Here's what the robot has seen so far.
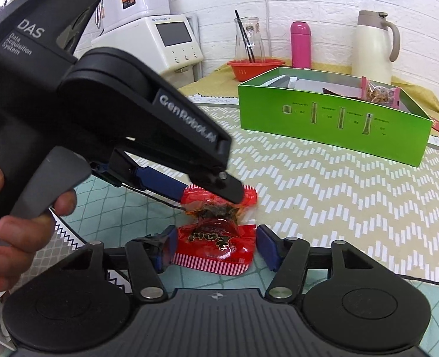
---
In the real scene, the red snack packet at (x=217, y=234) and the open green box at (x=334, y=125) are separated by 0.210 m, point to point.
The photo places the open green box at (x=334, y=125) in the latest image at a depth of 0.249 m.
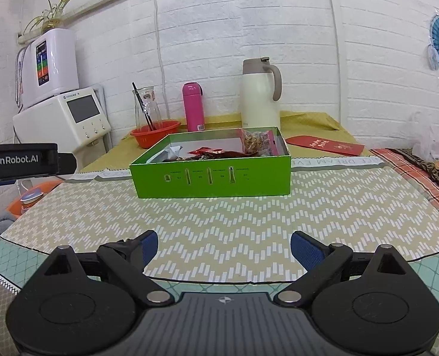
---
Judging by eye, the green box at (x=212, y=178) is 0.364 m from the camera.
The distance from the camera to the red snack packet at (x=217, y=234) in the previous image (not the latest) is 0.147 m.
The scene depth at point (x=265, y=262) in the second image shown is 0.235 m.
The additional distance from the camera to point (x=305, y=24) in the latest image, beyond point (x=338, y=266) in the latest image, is 0.556 m.
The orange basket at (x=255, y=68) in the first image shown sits 0.570 m from the camera.
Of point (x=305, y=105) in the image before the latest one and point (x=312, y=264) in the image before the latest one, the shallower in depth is point (x=312, y=264) in the image before the latest one.
